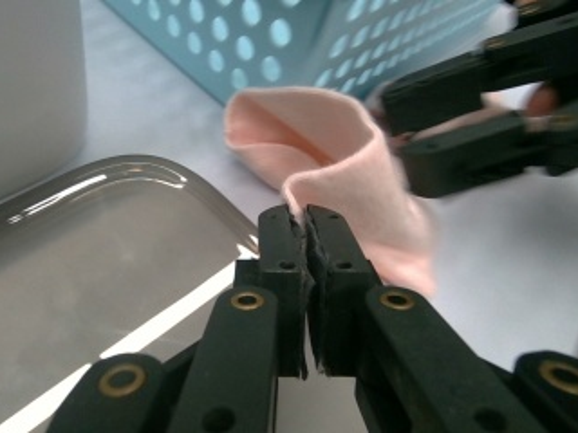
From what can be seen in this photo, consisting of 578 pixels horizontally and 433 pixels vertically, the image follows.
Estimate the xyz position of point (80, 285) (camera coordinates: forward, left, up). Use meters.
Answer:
(0.120, 0.067, -0.022)

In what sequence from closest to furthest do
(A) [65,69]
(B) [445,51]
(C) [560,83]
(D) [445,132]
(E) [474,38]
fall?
(A) [65,69]
(D) [445,132]
(C) [560,83]
(B) [445,51]
(E) [474,38]

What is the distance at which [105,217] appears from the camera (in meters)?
0.135

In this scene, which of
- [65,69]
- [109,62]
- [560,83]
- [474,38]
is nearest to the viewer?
[65,69]

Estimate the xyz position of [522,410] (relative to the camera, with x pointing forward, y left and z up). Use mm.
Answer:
(49, -28, -23)

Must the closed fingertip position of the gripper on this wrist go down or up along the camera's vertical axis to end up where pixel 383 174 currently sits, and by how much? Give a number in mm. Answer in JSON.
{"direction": "up", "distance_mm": 18}

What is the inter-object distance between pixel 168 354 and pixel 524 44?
16.8 cm

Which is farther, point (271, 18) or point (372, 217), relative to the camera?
point (271, 18)

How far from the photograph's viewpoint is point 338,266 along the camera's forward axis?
0.253 ft

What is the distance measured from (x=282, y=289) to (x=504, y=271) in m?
0.143

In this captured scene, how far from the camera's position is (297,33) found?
0.452 feet

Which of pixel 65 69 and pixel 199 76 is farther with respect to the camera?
pixel 199 76

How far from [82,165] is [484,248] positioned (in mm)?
178

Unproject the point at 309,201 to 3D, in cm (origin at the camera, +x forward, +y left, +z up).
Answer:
(11.4, -0.6, 0.4)

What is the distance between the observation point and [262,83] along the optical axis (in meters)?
0.163

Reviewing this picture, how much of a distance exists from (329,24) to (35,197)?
0.116 meters

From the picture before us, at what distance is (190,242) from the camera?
0.141 m

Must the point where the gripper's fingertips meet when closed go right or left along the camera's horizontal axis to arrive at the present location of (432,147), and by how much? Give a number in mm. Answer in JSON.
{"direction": "right", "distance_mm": 47}

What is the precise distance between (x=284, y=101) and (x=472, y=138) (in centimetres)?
6.4

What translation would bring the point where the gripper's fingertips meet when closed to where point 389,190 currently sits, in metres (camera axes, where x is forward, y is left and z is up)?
(0.004, -0.028, 0.014)

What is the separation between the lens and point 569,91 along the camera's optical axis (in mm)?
158

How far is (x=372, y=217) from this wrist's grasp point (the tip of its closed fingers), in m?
0.025

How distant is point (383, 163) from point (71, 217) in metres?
0.106

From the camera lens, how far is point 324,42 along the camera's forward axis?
0.447ft

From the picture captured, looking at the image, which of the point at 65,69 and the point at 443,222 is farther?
the point at 443,222

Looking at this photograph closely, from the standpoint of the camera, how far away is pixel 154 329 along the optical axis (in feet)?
0.392

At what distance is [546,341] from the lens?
0.541 ft
